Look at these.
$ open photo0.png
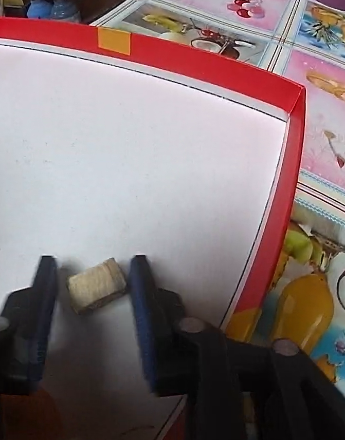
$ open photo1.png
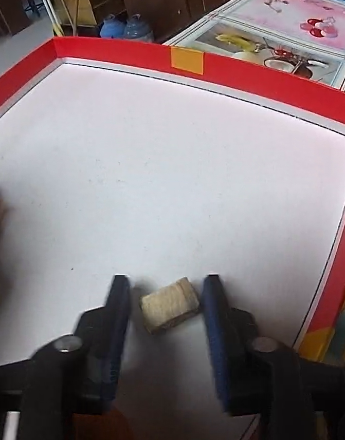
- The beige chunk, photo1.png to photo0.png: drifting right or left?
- Left.
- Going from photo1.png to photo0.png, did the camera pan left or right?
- Right.
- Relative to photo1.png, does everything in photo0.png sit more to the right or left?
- Left.
